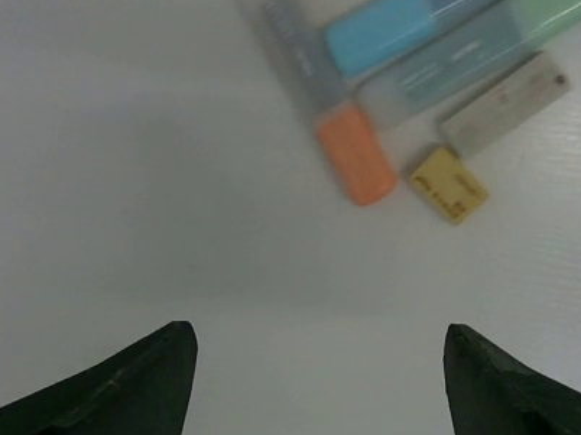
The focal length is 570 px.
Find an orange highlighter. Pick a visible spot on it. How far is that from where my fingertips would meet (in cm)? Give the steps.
Where the fingertips would meet: at (316, 333), depth ≈ 14.9 cm
Orange highlighter: at (346, 133), depth ≈ 25.1 cm
Forward = object depth - fingertip depth = 25.1 - 14.9 = 10.2 cm
Right of the fingertips ≈ 0.9 cm
Down from the fingertips ≈ -7.7 cm
Distance = √(forward² + right² + down²) = √(10.2² + 0.9² + (-7.7)²) = 12.8 cm
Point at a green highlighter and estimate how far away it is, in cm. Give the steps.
Position in the image: (503, 35)
Edges: (484, 13), (515, 65)
Size in pixels = √((515 - 484)² + (65 - 13)²) = 61 px
Physical size ≈ 2.5 cm
Depth = focal length · physical size / size in pixels = 570 · 2.5 / 61 = 23.4 cm
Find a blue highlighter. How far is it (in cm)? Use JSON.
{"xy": [416, 10], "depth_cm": 23.3}
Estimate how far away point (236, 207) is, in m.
0.28
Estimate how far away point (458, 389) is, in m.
0.13
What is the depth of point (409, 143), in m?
0.26
